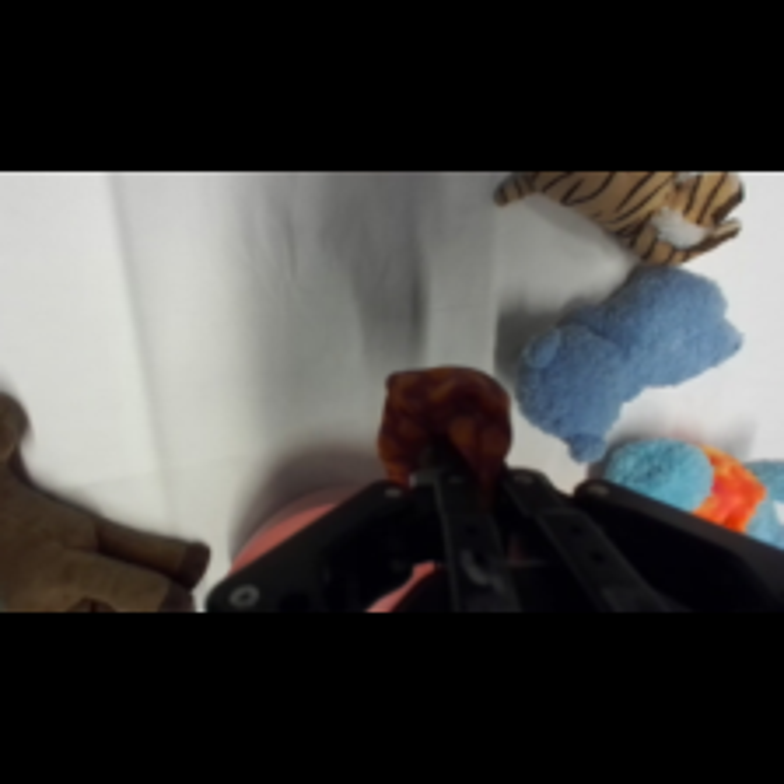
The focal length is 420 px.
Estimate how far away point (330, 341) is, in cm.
28.9
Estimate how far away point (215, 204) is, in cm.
25.7
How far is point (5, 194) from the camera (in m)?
0.242
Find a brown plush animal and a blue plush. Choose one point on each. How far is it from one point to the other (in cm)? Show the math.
Brown plush animal: pixel (663, 215), depth ≈ 24.5 cm
Blue plush: pixel (666, 327), depth ≈ 26.1 cm
Difference across the image ≈ 6.4 cm
Depth difference = 26.1 − 24.5 = 1.6 cm
Distance = √(difference across the image² + depth difference²) = √(6.4² + 1.6²) = 6.6 cm
